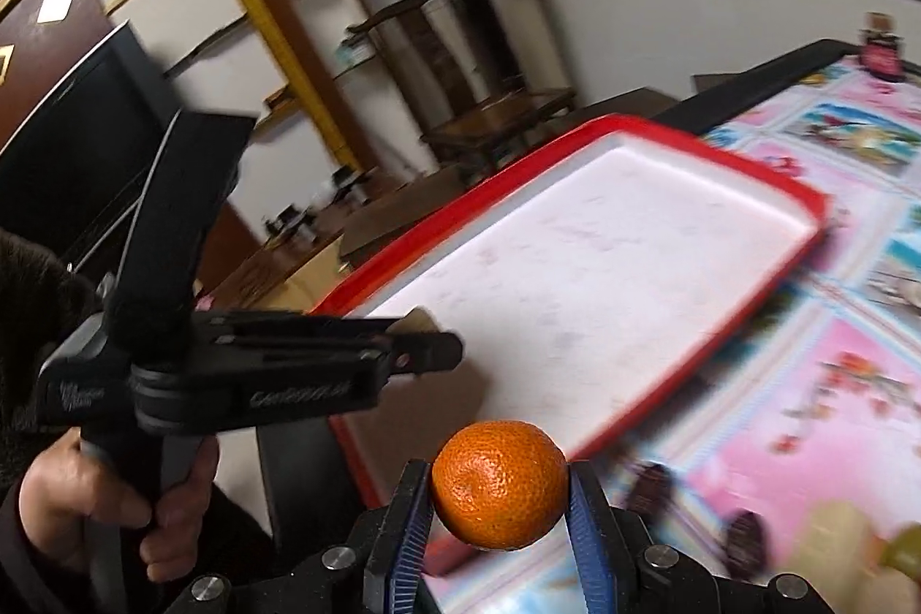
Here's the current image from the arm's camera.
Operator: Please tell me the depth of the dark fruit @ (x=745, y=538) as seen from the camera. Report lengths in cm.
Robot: 13.4 centimeters
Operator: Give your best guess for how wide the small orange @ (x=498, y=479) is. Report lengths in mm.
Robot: 35 millimeters
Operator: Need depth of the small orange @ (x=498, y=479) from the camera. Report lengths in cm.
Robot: 10.3 centimeters
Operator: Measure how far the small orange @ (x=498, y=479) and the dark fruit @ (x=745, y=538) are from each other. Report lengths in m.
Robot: 0.101 meters
